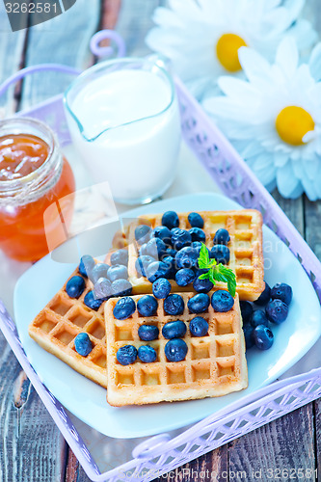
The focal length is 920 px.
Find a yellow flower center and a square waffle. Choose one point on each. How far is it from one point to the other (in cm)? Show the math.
Yellow flower center: pixel (293, 124), depth ≈ 82.3 cm
Square waffle: pixel (178, 377), depth ≈ 69.8 cm
Offset across the image ≈ 23.3 cm
Depth offset = 82.3 - 69.8 = 12.5 cm
Total distance = sqrt(offset across the image^2 + depth offset^2) = sqrt(23.3^2 + 12.5^2) = 26.4 cm
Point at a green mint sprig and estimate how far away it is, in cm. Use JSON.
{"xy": [216, 271], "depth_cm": 69.6}
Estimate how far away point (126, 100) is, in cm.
80.2
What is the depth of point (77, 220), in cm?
84.7
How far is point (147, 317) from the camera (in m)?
0.711
